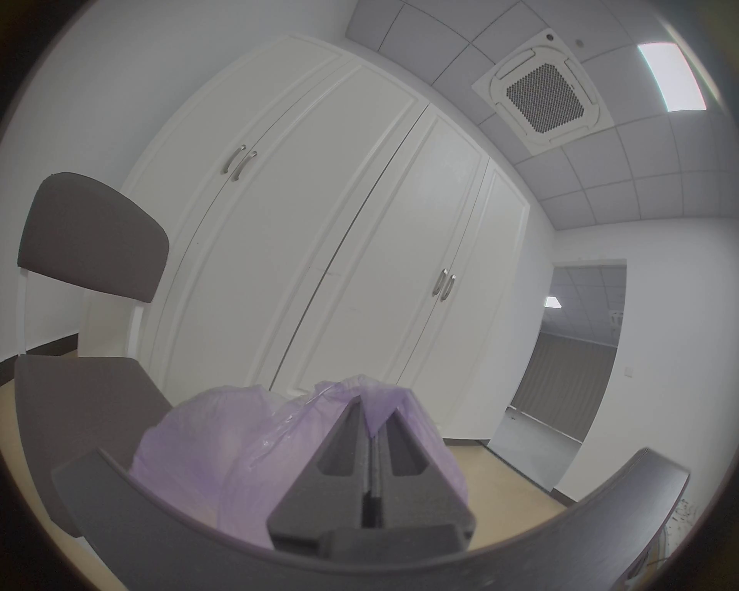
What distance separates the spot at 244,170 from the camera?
approximately 468 mm
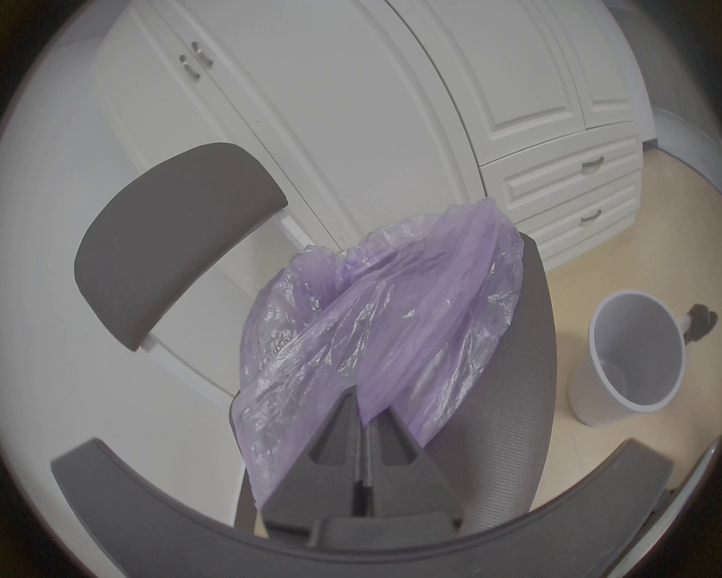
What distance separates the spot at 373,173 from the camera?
approximately 392 mm
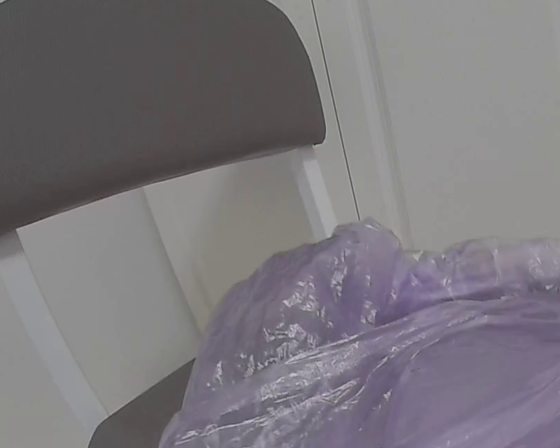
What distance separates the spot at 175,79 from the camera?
approximately 343 mm
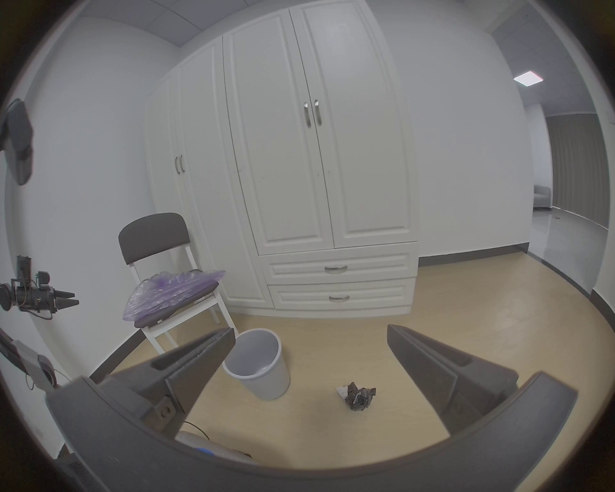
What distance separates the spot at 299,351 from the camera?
approximately 744 mm
